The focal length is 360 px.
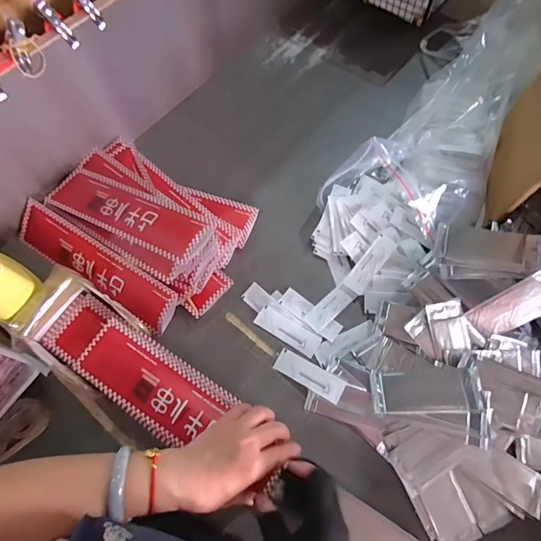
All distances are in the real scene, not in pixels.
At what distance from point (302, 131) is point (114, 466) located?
577 mm

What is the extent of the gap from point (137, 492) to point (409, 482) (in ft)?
0.968

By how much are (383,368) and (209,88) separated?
56.4cm

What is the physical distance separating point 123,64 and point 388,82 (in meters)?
0.454

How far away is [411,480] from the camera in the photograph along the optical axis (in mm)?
416

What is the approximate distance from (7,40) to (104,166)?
187 millimetres

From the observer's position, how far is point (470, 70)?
1.641ft

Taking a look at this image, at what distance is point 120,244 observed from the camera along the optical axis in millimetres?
493

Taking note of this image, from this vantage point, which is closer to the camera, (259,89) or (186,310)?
(186,310)

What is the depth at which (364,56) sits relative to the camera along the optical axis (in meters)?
0.701

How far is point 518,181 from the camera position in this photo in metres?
0.451

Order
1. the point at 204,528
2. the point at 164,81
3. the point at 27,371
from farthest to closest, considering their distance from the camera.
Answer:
the point at 27,371 → the point at 164,81 → the point at 204,528

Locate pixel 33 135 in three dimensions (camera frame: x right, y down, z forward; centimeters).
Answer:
(-32.2, -18.3, 49.3)

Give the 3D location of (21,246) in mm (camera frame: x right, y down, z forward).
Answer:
(-400, -38, 582)

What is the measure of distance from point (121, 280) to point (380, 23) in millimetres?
697

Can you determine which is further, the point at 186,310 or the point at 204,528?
the point at 186,310

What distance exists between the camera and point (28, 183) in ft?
1.737

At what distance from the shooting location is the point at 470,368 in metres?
0.441

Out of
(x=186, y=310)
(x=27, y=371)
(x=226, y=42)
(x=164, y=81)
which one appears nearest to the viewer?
(x=186, y=310)

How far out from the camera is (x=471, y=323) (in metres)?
0.465

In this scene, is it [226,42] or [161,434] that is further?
[226,42]

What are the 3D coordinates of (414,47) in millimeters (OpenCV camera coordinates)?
(278, -430, 701)

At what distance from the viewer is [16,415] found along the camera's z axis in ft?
3.336
